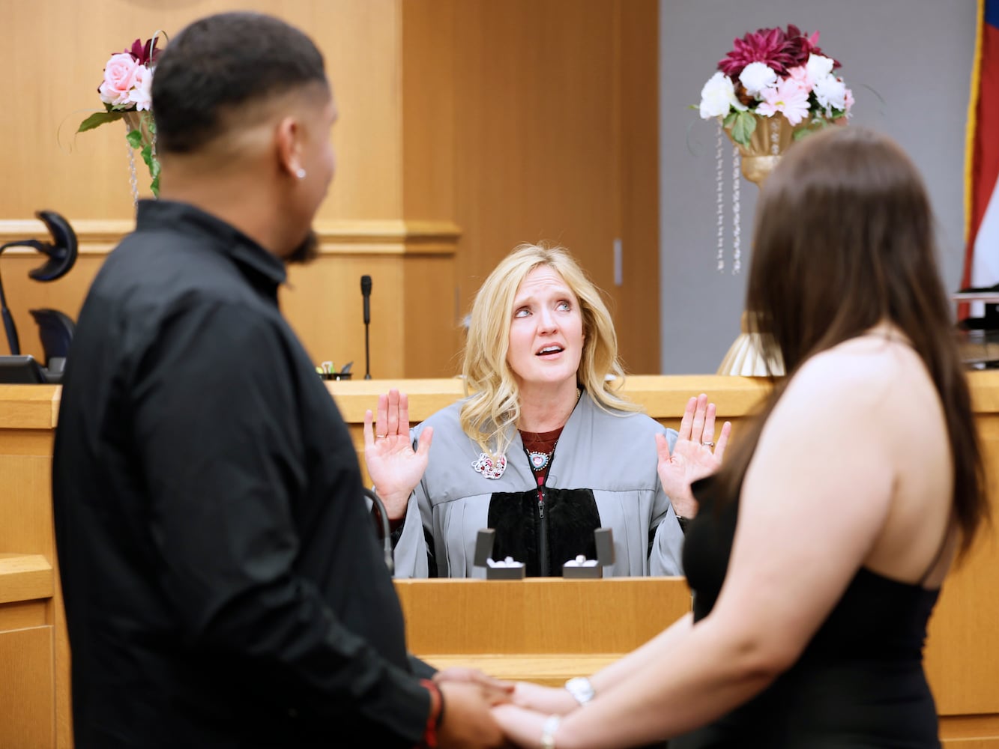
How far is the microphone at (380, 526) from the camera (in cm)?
467.2
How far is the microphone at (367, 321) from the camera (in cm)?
699.2
